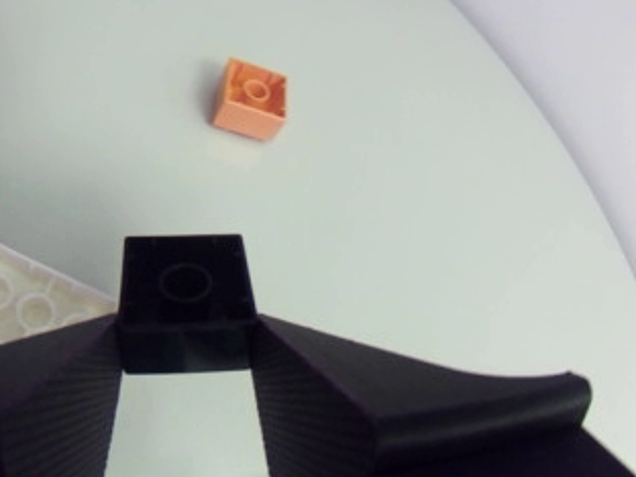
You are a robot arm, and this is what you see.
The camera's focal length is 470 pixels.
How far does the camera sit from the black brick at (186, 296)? 0.116 m
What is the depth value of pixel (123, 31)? 0.217 m
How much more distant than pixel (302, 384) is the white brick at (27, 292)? 0.057 m
